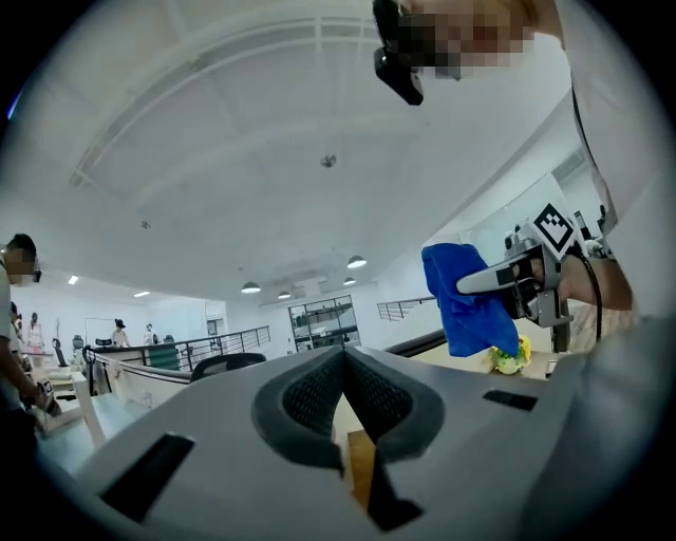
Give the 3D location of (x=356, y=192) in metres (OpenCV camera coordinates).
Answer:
(0.310, -1.553, 3.039)

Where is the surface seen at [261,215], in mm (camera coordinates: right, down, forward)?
(-1663, -1137, 3033)

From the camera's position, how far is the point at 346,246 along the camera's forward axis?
15.487 ft

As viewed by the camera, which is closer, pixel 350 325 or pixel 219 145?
pixel 219 145

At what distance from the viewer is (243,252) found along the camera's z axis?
389.2cm

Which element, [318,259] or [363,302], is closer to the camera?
[318,259]

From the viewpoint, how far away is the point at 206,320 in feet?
13.686

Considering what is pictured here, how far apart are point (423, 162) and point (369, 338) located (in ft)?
19.886

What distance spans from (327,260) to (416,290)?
9.403 ft

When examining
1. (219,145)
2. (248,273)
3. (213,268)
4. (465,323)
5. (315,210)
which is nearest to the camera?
(465,323)

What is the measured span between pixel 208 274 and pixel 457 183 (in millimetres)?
6122

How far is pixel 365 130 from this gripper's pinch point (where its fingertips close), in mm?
2852

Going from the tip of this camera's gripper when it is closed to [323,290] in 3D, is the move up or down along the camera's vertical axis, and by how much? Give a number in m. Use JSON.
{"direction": "down", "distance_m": 0.814}

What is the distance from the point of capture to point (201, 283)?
372.0cm

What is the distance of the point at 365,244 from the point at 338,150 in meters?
2.966

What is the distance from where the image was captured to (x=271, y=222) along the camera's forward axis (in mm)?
3294

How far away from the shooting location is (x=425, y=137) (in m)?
2.052

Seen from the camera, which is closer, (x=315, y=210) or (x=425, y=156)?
(x=425, y=156)

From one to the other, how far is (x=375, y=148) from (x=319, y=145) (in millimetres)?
920

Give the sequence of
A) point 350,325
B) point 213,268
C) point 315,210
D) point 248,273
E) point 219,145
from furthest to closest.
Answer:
1. point 350,325
2. point 248,273
3. point 213,268
4. point 315,210
5. point 219,145

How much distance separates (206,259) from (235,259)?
2.592 feet

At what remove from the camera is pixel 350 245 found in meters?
4.695

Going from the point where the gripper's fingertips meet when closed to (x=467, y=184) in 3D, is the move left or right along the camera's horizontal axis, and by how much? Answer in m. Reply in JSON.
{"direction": "right", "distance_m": 1.849}

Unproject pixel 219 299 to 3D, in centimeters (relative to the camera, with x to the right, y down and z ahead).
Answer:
(-401.7, 99.6, 446.7)

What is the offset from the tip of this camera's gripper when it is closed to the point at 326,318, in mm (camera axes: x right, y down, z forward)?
(-612, 2037, 6470)

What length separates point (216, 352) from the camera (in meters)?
3.900

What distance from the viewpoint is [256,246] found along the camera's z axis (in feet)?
12.624
